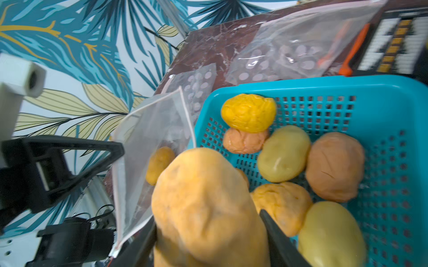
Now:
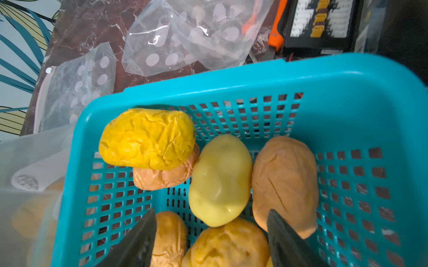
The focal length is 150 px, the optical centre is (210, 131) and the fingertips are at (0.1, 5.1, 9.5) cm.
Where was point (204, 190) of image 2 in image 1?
[271, 153]
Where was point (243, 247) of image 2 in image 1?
[294, 192]
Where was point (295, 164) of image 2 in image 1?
[345, 146]
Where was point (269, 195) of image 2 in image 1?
[321, 161]
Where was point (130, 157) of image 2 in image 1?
[240, 114]
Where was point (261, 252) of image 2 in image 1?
[307, 201]
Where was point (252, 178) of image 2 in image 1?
[309, 154]
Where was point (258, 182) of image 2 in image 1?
[313, 153]
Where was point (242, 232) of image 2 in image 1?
[294, 186]
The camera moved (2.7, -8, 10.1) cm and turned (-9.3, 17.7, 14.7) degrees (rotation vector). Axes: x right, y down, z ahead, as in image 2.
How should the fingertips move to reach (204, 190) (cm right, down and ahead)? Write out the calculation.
Same point in image 1: (271, 153)
Lens distortion: small
Corrected for the turn = (271, 153) rotated by (9.3, -17.7, -14.7) degrees = (222, 119)
Shift in y = 119 - 190 = -71 px
Pixels from centre = 119 - 131 = -12 px
Depth = (focal length × move down - pixels from centre × move ahead) / shift = (150 × (-8) - (-12) × 10.1) / (-71) = (-1200 - (-121.2)) / (-71) = -1078.8 / (-71) = 15.2 cm
Right of the camera ≈ -0.6 cm
Down from the camera ≈ 5.6 cm
Offset = (right, down, depth) - fingertips = (-0.6, 5.6, 15.2) - (0.1, 5.1, 9.5) = (-0.7, 0.5, 5.7) cm
Between the fingers? no
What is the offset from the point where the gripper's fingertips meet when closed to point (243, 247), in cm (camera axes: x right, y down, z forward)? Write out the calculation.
Same point in image 1: (294, 192)
Lens distortion: small
Corrected for the turn = (294, 192) rotated by (9.3, -17.7, -14.7) degrees = (247, 146)
Shift in y = 146 - 247 = -101 px
Pixels from centre = 146 - 131 = 15 px
Depth = (focal length × move down - pixels from centre × move ahead) / shift = (150 × (-8) - 15 × 10.1) / (-101) = (-1200 - 151.5) / (-101) = -1351.5 / (-101) = 13.4 cm
Right of the camera ≈ 3.0 cm
Down from the camera ≈ 9.6 cm
Offset = (right, down, depth) - fingertips = (3.0, 9.6, 13.4) - (0.1, 5.1, 9.5) = (2.9, 4.5, 3.9) cm
Between the fingers? no
